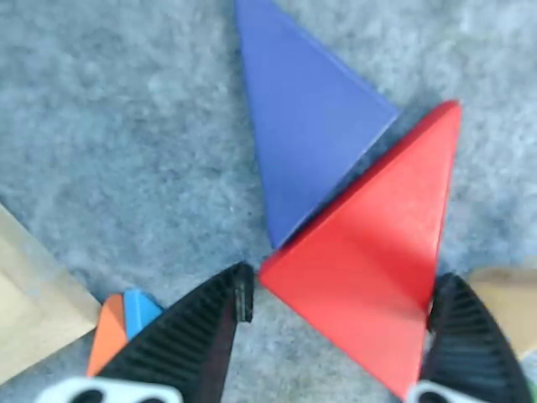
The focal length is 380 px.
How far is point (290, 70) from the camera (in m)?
0.084
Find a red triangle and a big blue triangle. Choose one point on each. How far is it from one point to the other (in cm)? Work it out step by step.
Red triangle: pixel (369, 253), depth ~ 9.8 cm
Big blue triangle: pixel (302, 143), depth ~ 9.0 cm
Gap in the image plane ~ 3.3 cm
Depth gap = 9.8 - 9.0 = 0.8 cm
Distance = sqrt(gap in the image plane**2 + depth gap**2) = sqrt(3.3**2 + 0.8**2) = 3.4 cm
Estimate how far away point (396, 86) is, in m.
0.093
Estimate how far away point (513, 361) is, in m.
0.076
